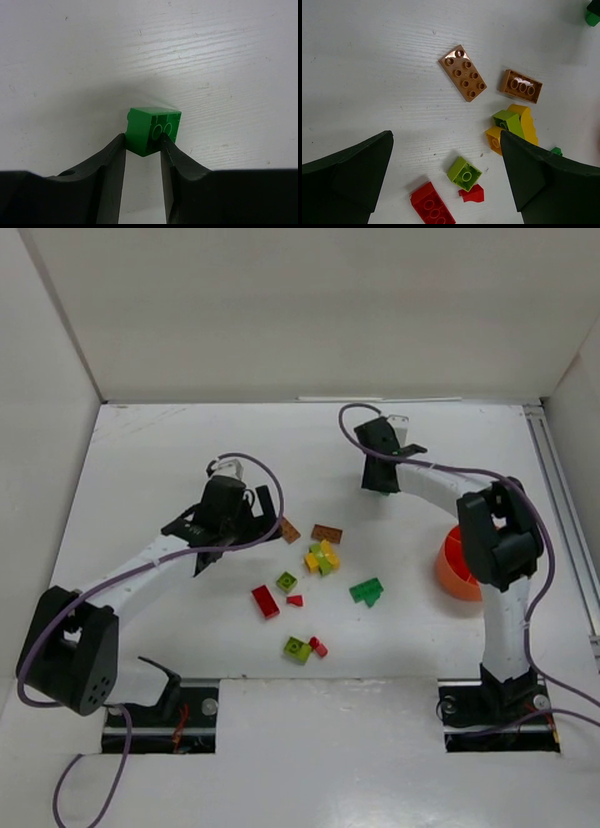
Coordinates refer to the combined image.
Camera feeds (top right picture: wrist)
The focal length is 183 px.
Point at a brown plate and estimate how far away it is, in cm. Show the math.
Location: (463, 73)
Edges: (449, 52), (479, 94)
Size in the image = sqrt((479 - 449)^2 + (94 - 52)^2) = 52 px
Actual size: about 6.4 cm
Depth = focal length * actual size / size in the image = 183 * 6.4 / 52 = 22.5 cm
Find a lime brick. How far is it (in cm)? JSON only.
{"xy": [464, 173], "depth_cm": 23.0}
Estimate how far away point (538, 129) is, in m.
0.295
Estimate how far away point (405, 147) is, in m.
0.218
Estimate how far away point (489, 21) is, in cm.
23.0
